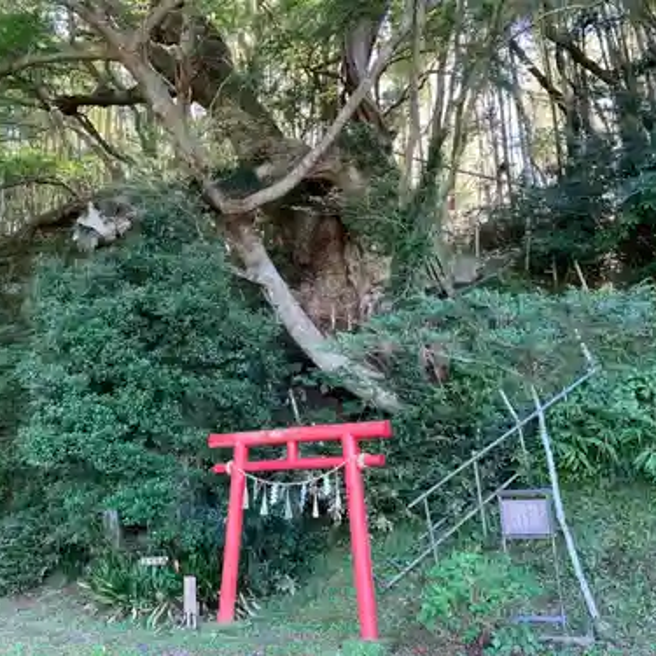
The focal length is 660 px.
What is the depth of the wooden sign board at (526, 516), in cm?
437.5
